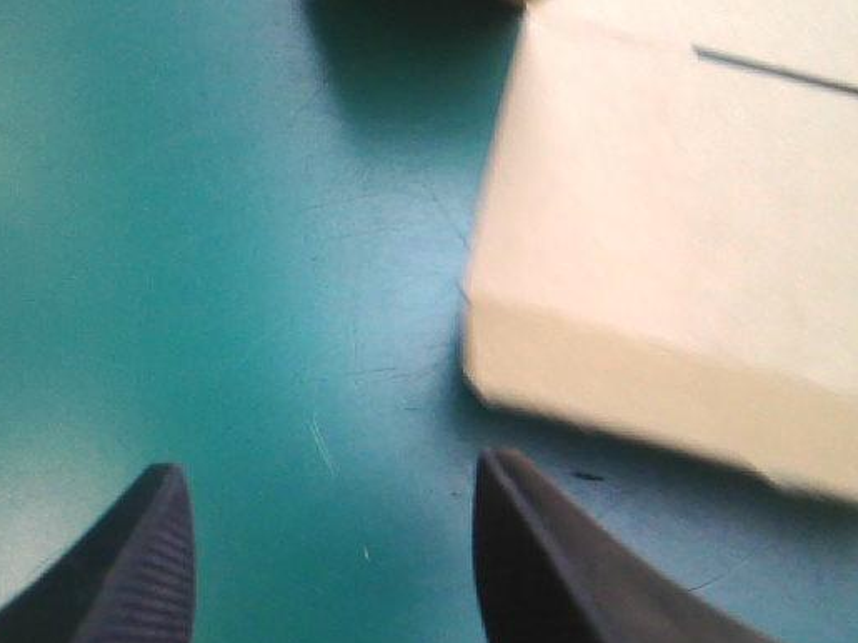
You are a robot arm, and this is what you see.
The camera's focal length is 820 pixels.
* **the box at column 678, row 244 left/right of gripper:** Right.
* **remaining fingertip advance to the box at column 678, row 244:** 17.1 cm.
